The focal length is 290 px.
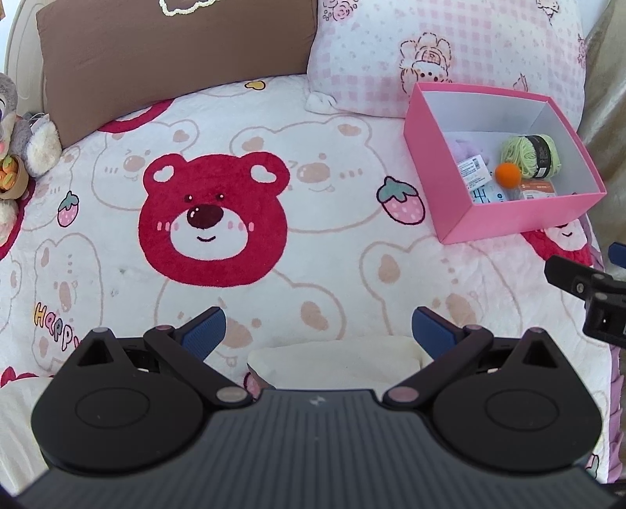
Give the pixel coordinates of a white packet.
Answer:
(473, 170)

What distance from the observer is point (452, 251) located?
358mm

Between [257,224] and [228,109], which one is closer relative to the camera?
[257,224]

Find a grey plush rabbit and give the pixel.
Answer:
(15, 133)

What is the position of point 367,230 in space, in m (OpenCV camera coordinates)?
(0.067, -0.015, 0.377)

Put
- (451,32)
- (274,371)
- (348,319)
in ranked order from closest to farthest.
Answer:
(274,371) → (348,319) → (451,32)

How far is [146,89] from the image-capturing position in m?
0.441

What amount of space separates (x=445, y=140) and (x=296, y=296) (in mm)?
252

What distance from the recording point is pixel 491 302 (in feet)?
1.064

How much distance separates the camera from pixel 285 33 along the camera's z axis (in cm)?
41.3

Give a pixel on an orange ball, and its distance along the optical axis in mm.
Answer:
(508,174), 347 mm

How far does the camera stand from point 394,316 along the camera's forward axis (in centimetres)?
32.6

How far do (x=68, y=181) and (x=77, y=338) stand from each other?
0.324 m

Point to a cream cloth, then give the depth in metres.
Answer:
[332,360], 0.305 metres

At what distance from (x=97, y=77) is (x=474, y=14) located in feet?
2.323

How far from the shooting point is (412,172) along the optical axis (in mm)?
413

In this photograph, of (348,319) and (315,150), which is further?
(315,150)

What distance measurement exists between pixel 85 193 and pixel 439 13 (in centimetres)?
69.8

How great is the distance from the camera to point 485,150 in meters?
0.424

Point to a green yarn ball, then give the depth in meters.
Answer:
[532,154], 0.341 meters

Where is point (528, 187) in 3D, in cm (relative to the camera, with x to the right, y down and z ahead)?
(32.9, -8.4, 36.0)

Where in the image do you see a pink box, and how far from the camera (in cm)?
(508,223), 32.1 cm

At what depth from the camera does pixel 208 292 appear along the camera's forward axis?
13.42 inches
